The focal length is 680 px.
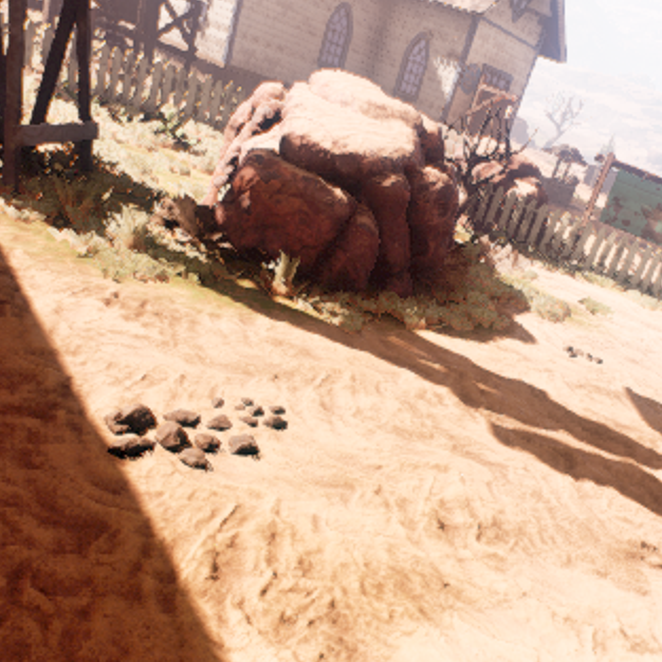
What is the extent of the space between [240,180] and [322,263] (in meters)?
1.13

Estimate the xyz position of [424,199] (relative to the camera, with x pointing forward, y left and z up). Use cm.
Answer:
(790, -111, 149)

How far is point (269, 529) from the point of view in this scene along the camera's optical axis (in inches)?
135

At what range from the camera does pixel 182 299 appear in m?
6.09

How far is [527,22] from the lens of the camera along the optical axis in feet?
80.4

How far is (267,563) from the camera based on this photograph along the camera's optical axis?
3.21m

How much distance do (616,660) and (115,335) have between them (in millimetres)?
3882

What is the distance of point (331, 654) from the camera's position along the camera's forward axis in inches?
110

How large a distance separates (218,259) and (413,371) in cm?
244

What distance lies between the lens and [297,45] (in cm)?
2388

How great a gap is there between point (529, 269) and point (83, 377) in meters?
9.02

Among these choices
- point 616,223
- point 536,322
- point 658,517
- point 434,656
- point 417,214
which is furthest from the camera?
point 616,223

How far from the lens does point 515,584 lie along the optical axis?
347cm

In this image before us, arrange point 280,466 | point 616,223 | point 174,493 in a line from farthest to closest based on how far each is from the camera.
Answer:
point 616,223, point 280,466, point 174,493

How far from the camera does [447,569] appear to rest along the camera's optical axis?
349 centimetres

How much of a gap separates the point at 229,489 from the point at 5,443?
1.10 m

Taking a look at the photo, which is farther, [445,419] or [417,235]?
[417,235]

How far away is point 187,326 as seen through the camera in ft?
18.2

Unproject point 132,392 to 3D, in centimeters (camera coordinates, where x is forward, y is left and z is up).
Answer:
(438, 119, -40)

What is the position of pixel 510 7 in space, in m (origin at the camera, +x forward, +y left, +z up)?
(23.64, -6.29, 11.01)

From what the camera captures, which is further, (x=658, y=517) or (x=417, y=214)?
(x=417, y=214)

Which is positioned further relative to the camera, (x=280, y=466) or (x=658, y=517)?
(x=658, y=517)

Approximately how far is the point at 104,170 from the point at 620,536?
758cm
